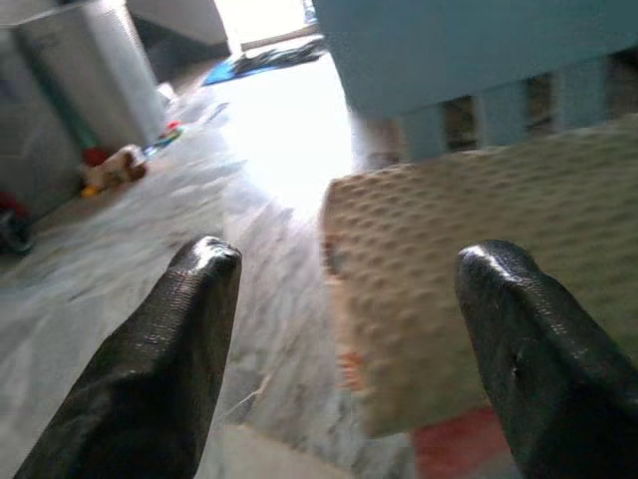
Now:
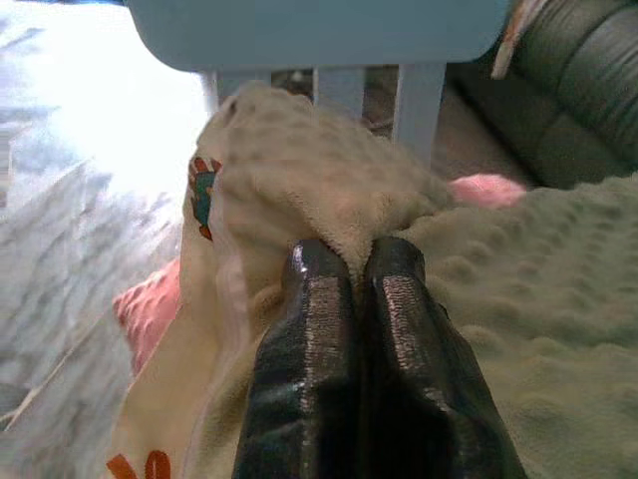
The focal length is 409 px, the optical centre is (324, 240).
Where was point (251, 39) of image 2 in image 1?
[425, 84]
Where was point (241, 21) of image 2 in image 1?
[417, 73]
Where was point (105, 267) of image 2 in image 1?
[301, 282]
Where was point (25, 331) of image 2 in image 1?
[254, 333]
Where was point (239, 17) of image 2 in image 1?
[415, 71]
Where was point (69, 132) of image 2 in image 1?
[258, 178]
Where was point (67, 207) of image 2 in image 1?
[266, 237]
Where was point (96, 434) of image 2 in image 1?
[316, 410]
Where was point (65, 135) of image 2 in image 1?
[256, 181]
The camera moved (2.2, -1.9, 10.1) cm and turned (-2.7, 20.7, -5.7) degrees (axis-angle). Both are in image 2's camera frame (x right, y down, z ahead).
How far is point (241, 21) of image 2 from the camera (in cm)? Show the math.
Same point in image 1: (417, 73)
Lens distortion: small
Without the rotation = (417, 73) rotated by (2.7, -20.7, 5.7) degrees = (285, 57)
Disparity in x = 285 − 241 = 44 px
Pixels from centre = 285 − 324 = -39 px
Depth = (focal length × move right − pixels from centre × move ahead) / disparity = (409 × 2.2 − (-39) × 10.1) / 44 = (899.8 − (-393.9)) / 44 = 1293.7 / 44 = 29.4 cm
